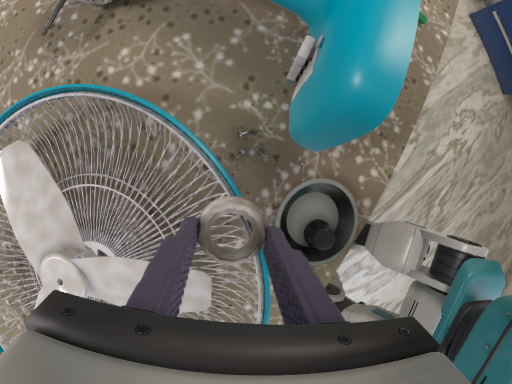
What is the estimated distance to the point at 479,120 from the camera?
4.244ft

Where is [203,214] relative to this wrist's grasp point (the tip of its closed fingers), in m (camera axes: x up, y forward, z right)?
(0.017, -0.006, -0.021)

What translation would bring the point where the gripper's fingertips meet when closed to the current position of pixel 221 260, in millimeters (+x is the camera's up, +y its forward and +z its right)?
(-18, -6, -7)

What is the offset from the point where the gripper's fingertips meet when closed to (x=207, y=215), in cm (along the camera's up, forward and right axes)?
(1.7, -1.4, -1.6)

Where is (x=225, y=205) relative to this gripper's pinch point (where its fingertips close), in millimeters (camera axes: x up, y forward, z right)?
(25, -14, -3)

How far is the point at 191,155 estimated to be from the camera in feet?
1.064

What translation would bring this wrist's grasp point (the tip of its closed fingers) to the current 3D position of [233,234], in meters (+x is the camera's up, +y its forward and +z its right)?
(-0.022, 0.142, -0.010)

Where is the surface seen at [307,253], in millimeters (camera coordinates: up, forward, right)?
(-85, 355, 71)

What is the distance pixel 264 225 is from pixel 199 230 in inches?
2.00

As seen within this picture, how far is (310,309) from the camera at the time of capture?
0.101m

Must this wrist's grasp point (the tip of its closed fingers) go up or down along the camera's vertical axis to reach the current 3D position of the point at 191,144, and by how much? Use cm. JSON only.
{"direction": "up", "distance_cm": 7.9}

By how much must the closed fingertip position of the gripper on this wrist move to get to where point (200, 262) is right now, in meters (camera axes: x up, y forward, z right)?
(-0.061, 0.139, -0.056)

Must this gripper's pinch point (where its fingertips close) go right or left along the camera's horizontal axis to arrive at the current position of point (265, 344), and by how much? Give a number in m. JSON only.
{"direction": "right", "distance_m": 0.022}

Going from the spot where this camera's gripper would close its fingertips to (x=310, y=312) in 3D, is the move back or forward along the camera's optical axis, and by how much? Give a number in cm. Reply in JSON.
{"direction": "back", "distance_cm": 10.5}

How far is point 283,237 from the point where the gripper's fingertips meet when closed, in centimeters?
4.4

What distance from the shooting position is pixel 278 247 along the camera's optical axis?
0.164m

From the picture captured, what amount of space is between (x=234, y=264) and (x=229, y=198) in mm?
52

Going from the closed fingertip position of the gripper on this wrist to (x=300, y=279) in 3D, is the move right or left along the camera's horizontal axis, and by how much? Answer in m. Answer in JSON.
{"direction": "right", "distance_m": 0.041}

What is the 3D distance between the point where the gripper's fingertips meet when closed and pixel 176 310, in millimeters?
100

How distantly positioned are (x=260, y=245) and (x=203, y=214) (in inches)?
1.96
